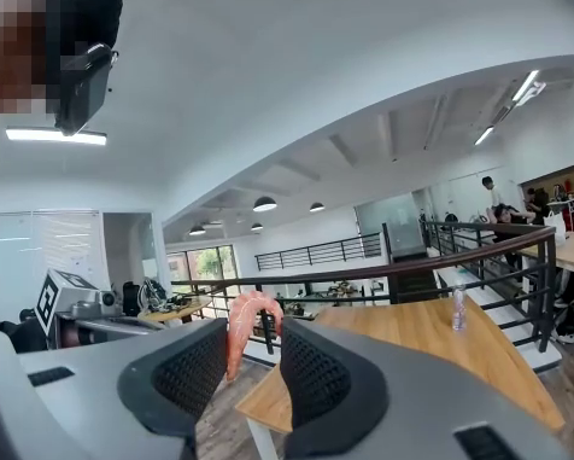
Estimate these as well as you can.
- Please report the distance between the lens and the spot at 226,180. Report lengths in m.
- Roughly 1.745 meters.
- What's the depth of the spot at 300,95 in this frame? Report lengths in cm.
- That's 129.9 centimeters.
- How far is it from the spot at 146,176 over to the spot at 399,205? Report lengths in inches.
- Estimated: 282.4 inches.
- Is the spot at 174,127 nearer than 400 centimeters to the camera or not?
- Yes
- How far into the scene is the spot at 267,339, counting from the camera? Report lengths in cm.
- I'd say 163.0 centimeters.
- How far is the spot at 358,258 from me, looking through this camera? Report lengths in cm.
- Roughly 595.2 centimeters from the viewpoint.
